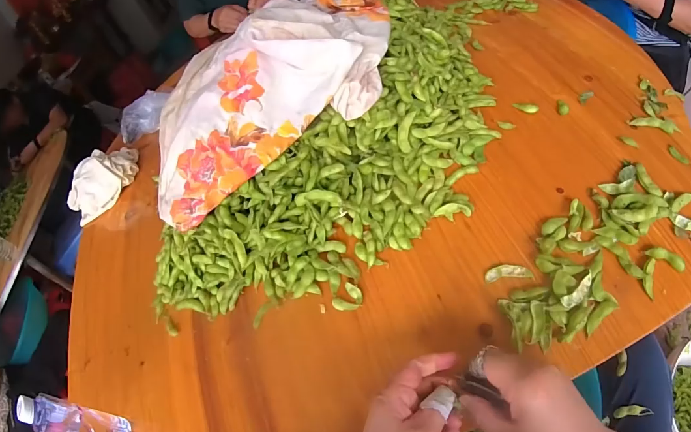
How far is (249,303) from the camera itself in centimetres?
49.7

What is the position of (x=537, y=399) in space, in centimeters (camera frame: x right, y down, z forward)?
(12.6, 12.2, 22.5)

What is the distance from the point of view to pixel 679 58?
25.60 inches

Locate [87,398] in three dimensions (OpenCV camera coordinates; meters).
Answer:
(-0.458, 0.278, 0.525)

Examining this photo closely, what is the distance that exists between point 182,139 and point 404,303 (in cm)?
35.1

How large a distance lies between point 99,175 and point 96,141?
76.26 inches

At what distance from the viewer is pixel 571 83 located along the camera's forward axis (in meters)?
0.50

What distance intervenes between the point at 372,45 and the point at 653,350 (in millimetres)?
526

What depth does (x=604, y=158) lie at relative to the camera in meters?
0.41

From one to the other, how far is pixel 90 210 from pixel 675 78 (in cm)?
140.6

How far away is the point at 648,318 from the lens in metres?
0.30

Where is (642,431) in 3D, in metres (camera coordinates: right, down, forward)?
(0.360, 0.264, 0.341)

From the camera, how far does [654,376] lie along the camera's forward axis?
1.175 ft

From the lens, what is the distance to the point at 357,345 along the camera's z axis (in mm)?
409

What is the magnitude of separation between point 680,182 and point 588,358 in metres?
0.26

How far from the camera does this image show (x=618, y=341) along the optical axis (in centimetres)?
30.4

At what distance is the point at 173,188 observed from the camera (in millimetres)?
493
